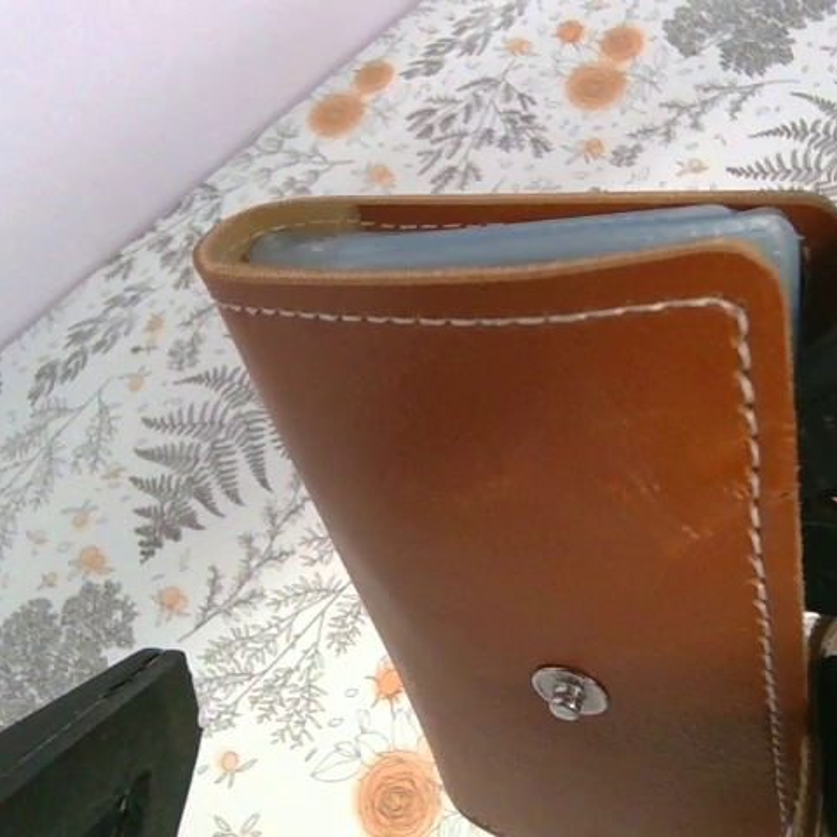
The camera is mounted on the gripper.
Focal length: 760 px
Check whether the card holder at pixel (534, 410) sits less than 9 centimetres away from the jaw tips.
Yes
